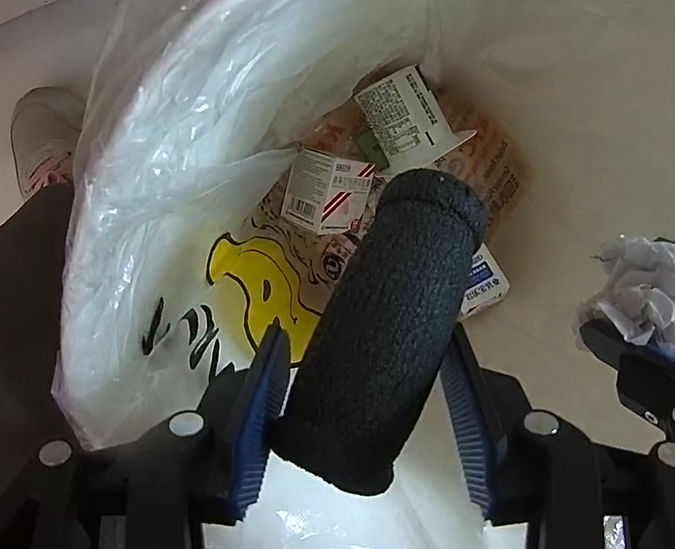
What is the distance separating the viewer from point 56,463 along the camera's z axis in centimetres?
6.8

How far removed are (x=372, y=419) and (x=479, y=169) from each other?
319mm

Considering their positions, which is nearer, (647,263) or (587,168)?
(647,263)

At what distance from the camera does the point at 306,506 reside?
164 mm

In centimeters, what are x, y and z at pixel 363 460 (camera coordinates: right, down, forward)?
(0.5, 3.9, 8.8)

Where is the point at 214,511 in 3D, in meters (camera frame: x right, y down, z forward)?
(-0.022, 0.042, 0.071)

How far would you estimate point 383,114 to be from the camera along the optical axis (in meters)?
0.288

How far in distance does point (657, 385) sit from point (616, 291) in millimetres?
34

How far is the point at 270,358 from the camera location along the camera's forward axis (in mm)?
107

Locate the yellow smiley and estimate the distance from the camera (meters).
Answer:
(256, 286), 0.226 meters

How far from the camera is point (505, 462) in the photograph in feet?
0.249

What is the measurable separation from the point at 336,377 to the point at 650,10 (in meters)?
0.151

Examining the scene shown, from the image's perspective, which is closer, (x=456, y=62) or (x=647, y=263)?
(x=647, y=263)

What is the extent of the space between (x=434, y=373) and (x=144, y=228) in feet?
0.259

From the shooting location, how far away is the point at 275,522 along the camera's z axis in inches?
5.87

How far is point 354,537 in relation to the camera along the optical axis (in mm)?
164

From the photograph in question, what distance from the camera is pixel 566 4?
0.417 feet

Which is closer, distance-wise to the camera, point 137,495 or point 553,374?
point 137,495
